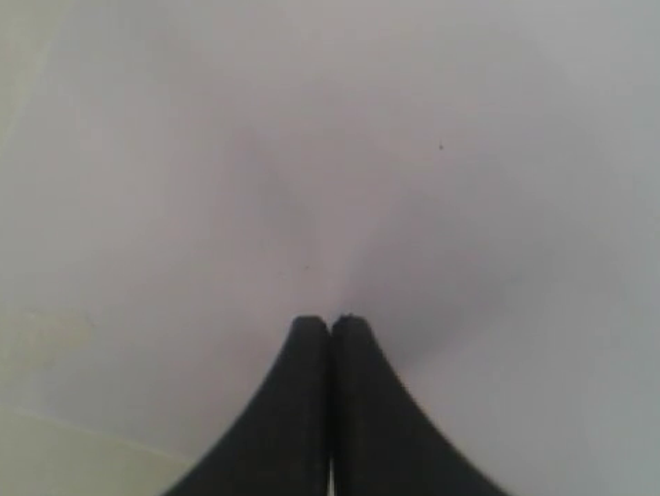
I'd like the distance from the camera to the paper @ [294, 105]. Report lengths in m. 0.140 metres
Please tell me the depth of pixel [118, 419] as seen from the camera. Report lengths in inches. 5.0 inches
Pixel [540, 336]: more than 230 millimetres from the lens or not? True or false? false
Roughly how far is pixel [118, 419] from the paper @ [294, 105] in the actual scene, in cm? 6.9 centimetres
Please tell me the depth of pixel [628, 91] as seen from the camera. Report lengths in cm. 16.6 centimetres
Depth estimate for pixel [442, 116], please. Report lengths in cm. 15.0 centimetres
